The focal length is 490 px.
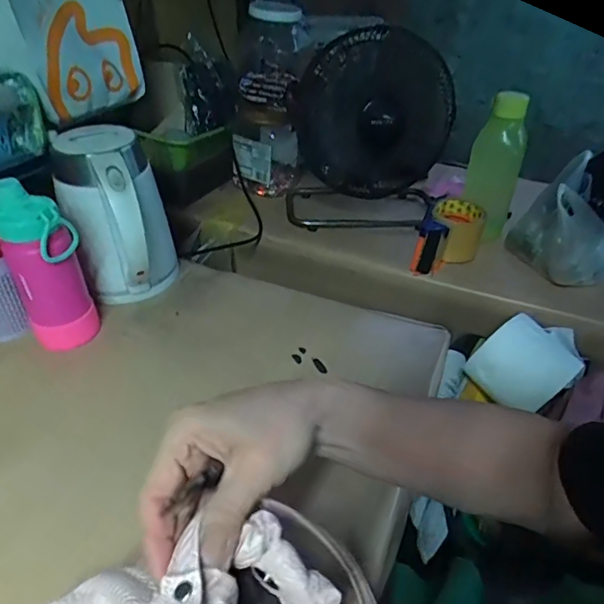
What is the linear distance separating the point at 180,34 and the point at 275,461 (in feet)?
3.228

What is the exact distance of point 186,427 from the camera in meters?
0.265

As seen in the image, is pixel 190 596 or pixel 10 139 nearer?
pixel 190 596

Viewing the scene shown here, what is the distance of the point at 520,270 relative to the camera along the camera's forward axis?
2.710 feet

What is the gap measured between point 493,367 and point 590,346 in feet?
0.647

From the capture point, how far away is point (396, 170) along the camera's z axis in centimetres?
103.4

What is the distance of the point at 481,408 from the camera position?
1.217 feet

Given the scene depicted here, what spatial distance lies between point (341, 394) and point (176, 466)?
11.1 centimetres

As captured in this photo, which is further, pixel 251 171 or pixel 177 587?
pixel 251 171

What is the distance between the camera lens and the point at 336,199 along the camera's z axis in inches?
38.69

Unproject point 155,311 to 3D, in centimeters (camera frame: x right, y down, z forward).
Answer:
(-20.4, 1.3, 68.5)

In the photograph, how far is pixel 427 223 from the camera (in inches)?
29.84

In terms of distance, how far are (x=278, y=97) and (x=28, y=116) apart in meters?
0.413

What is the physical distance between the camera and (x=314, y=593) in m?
0.259

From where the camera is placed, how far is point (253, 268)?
0.940 m

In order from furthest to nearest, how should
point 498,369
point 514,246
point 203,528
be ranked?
point 514,246 > point 498,369 > point 203,528

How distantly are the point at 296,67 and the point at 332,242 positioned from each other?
12.38 inches

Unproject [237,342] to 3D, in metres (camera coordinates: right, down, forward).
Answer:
(-0.086, 0.053, 0.654)

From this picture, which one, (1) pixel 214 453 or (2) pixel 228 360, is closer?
(1) pixel 214 453

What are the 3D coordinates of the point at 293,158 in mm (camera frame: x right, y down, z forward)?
(-18, -297, 1026)

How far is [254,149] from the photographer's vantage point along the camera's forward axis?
968 mm

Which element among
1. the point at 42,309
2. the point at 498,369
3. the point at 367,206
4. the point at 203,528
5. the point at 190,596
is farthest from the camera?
the point at 367,206

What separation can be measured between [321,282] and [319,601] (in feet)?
2.207
